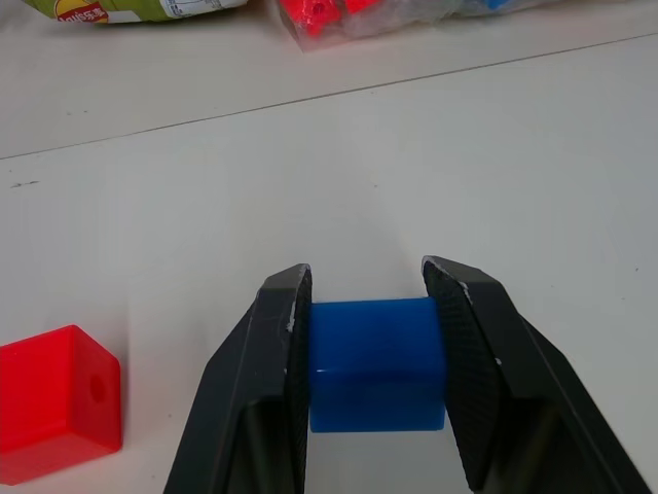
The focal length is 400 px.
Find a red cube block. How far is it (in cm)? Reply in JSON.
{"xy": [57, 402], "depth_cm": 9.5}
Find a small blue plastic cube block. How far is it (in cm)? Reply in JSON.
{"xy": [375, 360], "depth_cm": 7.6}
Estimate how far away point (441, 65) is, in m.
0.23
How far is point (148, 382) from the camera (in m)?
0.13
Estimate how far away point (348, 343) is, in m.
0.08
